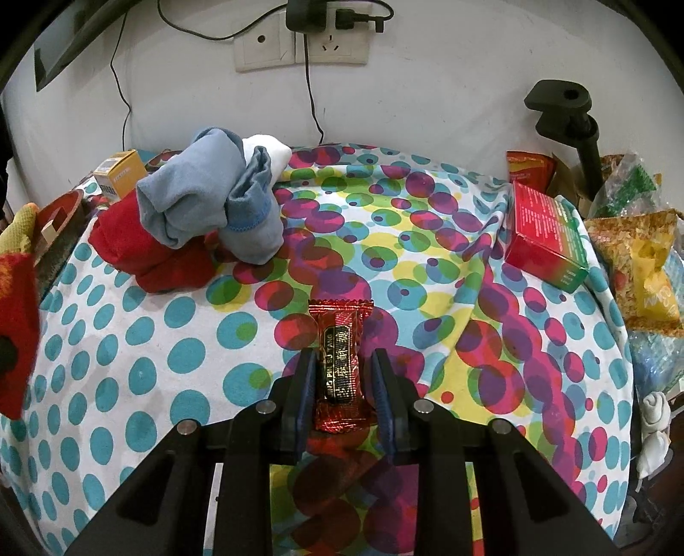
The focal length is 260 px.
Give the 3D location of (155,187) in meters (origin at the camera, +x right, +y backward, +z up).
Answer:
(-0.081, -0.087, 0.045)

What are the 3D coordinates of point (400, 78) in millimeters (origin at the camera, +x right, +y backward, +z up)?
(68, -225, 243)

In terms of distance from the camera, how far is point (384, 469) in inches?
3.79

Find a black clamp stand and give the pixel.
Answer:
[568,115]

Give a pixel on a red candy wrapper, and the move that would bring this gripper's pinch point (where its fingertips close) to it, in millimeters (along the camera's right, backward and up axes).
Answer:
(340, 364), offset (-1, 17, 5)

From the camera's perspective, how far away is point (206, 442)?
2.49 inches

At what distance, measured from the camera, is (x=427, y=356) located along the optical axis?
0.386ft

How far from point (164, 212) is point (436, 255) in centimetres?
17.5

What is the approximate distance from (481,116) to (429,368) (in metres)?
0.301

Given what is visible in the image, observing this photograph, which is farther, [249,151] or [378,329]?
[249,151]

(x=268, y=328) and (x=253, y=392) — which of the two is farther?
(x=268, y=328)

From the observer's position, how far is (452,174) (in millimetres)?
236

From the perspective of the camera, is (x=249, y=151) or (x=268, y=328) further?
(x=249, y=151)

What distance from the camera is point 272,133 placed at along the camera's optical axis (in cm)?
31.0

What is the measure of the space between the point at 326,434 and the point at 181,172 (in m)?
0.134

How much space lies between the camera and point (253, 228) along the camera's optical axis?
0.140 meters

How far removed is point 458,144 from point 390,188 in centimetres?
13.5

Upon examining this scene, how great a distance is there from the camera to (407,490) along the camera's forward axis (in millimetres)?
89

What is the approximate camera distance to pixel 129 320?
142 mm

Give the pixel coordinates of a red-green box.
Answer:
(546,233)
